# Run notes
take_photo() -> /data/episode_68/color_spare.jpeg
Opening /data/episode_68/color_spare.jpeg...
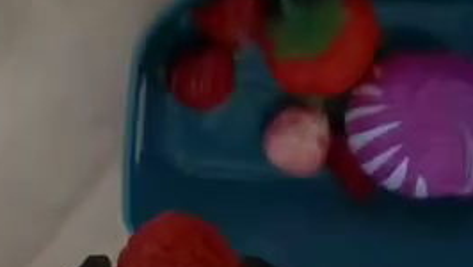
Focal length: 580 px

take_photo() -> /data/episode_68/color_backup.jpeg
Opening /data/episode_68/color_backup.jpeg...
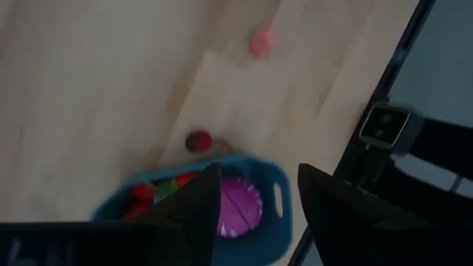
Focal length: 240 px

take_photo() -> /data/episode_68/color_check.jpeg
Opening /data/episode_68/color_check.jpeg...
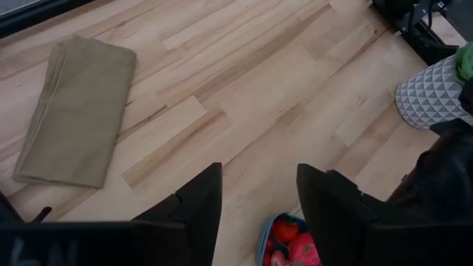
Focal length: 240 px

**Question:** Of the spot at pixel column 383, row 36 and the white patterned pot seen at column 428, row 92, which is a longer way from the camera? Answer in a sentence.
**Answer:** For the spot at pixel column 383, row 36 versus the white patterned pot seen at column 428, row 92, the deeper object is the spot at pixel column 383, row 36.

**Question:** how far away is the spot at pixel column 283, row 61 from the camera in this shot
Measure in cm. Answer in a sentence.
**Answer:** The distance between the camera and the spot at pixel column 283, row 61 comes out to 50.6 cm.

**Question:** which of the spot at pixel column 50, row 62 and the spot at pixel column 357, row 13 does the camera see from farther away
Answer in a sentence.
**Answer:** In this photo, of the spot at pixel column 50, row 62 and the spot at pixel column 357, row 13, the more distant one is the spot at pixel column 357, row 13.

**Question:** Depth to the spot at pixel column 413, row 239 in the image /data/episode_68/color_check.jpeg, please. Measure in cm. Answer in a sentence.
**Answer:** The spot at pixel column 413, row 239 in the image /data/episode_68/color_check.jpeg sits 4.5 cm from the camera.

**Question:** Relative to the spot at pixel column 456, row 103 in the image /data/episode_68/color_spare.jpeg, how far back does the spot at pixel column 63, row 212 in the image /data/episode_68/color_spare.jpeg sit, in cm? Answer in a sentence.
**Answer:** The distance from the camera to the spot at pixel column 63, row 212 in the image /data/episode_68/color_spare.jpeg exceeds that to the spot at pixel column 456, row 103 in the image /data/episode_68/color_spare.jpeg by 5.1 cm.

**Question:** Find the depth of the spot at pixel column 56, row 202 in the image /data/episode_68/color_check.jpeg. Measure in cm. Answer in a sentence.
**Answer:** In camera coordinates, the spot at pixel column 56, row 202 in the image /data/episode_68/color_check.jpeg has a depth of 34.1 cm.

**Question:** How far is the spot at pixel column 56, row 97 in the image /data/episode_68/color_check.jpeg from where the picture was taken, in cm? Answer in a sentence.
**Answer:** The image puts the spot at pixel column 56, row 97 in the image /data/episode_68/color_check.jpeg at a depth of 36.7 cm.

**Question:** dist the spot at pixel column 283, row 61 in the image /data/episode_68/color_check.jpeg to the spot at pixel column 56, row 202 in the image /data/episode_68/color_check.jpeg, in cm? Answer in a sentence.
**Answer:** Going straight from the spot at pixel column 283, row 61 in the image /data/episode_68/color_check.jpeg to the spot at pixel column 56, row 202 in the image /data/episode_68/color_check.jpeg covers 46.9 cm.

